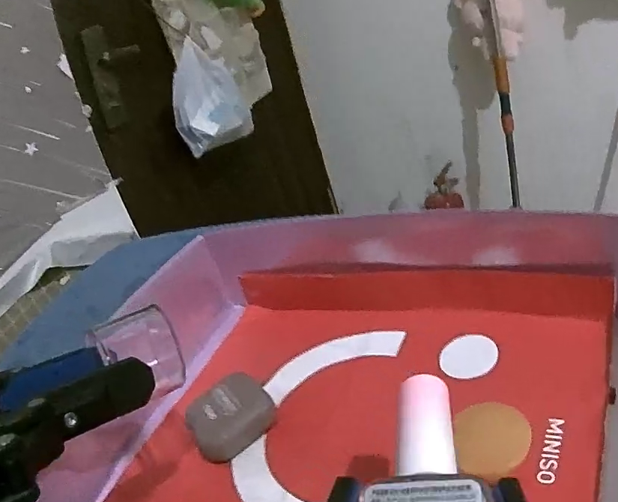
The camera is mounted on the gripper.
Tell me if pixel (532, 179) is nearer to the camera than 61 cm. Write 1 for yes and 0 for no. 0
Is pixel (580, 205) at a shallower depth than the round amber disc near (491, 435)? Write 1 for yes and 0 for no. 0
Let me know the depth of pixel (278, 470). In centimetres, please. approx. 21.0 cm
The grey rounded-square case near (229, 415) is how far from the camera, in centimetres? approx. 23.2 cm
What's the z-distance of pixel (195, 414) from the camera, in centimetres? approx. 24.4 cm
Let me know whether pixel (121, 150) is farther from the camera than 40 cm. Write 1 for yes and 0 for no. 1
